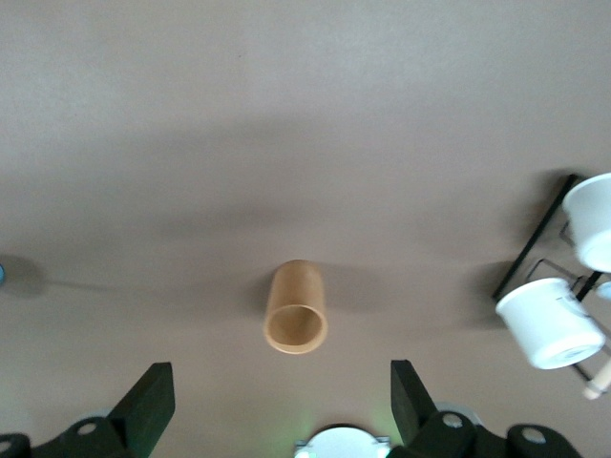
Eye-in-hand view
<question>Is the separation between the surface at (365, 276) and the camera under 120 centimetres? (yes/no)</question>
<answer>Yes.</answer>
<question>The surface at (591, 146) — depth? (Unit: cm) Write numbers in words.</question>
<answer>Fifty-one centimetres.</answer>
<question>Q: distance between the surface at (591, 146) and the surface at (365, 276)? (Unit: cm) Write numbers in words.</question>
<answer>Thirty-seven centimetres.</answer>
<question>How far is the surface at (237, 234) to the surface at (36, 73)? (Unit: cm) Write numbers in words.</question>
<answer>Thirty-four centimetres.</answer>
<question>What's the depth of the surface at (36, 73) in this frame? (Unit: cm) Write numbers in words.</question>
<answer>Forty-nine centimetres.</answer>
